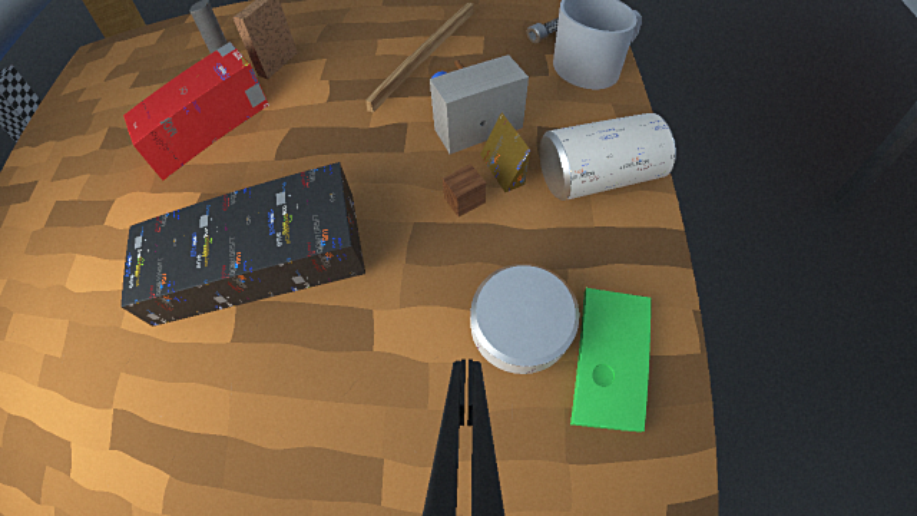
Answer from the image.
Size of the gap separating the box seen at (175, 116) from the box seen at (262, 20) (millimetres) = 15 mm
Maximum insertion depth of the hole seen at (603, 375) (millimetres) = 4 mm
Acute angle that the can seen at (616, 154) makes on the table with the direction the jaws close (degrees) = 17 deg
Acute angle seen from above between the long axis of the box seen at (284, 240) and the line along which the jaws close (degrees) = 16 deg
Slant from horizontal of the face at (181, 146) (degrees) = 90 deg
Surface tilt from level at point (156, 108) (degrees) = 0 deg
